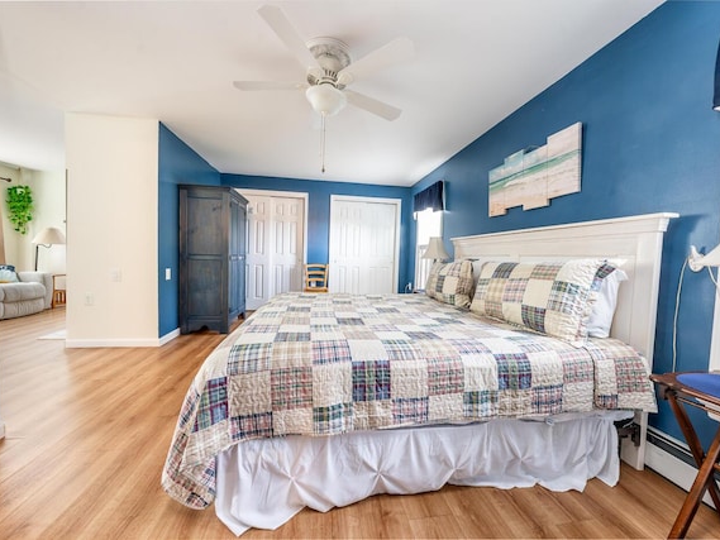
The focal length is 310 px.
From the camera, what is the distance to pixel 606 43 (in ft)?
6.12

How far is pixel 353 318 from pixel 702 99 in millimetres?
1999

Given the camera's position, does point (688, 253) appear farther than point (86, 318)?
No

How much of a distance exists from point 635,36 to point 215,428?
2.84 metres

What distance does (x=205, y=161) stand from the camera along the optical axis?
454 cm

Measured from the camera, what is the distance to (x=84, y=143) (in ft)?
10.2

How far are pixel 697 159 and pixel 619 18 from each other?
2.97 ft

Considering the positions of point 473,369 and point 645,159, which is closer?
point 473,369

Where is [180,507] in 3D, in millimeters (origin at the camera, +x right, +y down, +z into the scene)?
(-749, 991, 1279)

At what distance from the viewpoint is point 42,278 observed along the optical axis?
5068 mm

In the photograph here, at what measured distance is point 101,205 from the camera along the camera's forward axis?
318 cm

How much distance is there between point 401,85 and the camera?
2349 millimetres

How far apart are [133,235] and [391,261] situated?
3.89 m

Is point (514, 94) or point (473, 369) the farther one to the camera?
point (514, 94)

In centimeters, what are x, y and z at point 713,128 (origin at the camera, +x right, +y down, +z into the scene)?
(156, -62, 136)

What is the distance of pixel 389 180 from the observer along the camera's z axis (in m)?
5.28

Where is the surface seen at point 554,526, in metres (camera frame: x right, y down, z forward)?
(0.78, 1.02, 1.23)

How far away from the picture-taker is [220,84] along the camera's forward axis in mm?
2437

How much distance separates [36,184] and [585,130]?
835cm

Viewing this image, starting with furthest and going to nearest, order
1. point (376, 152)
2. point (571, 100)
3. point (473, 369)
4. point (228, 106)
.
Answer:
point (376, 152) → point (228, 106) → point (571, 100) → point (473, 369)

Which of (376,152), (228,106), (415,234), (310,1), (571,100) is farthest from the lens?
(415,234)

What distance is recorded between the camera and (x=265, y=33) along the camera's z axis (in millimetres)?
1846

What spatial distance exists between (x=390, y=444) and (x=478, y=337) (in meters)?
0.64
